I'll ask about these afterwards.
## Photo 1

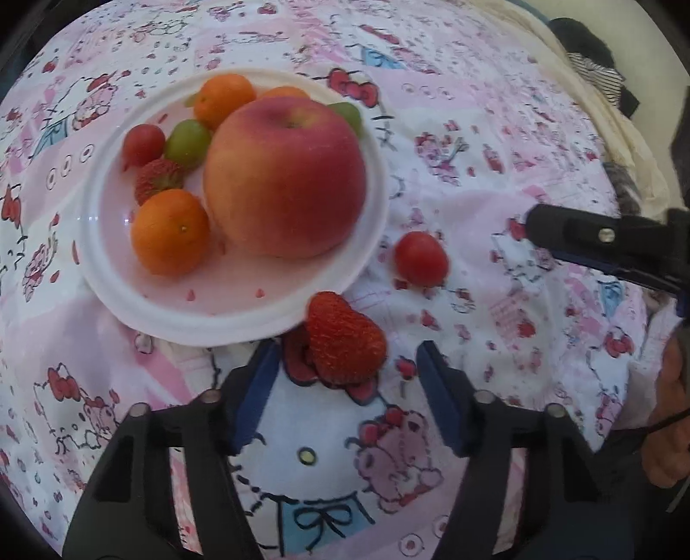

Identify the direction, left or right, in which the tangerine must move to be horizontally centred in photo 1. Right
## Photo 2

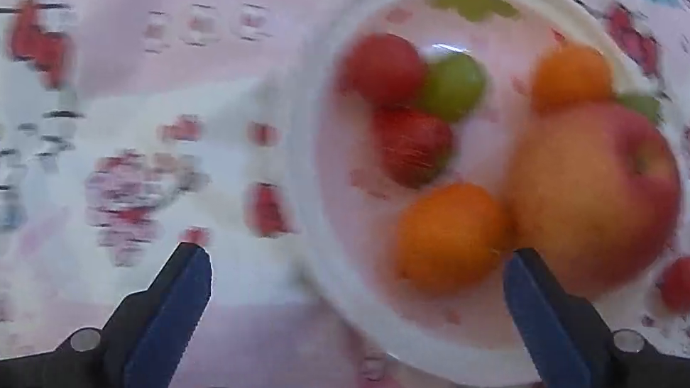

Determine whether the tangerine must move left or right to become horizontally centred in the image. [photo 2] Left
